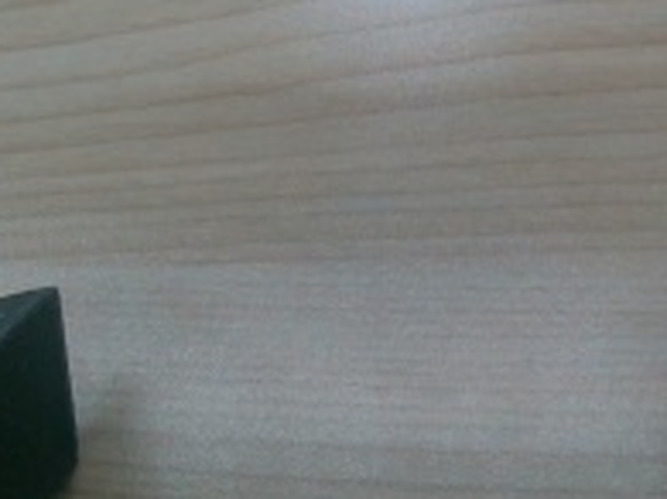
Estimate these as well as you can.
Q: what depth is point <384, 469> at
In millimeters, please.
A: It's about 96 millimeters away.
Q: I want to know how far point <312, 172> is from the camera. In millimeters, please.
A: 119 millimeters or so.
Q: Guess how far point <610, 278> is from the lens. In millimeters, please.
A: Roughly 108 millimeters.
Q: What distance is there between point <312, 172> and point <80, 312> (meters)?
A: Looks like 0.041 meters.
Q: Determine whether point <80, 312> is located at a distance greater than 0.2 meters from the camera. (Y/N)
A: N
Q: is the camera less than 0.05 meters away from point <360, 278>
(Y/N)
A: N
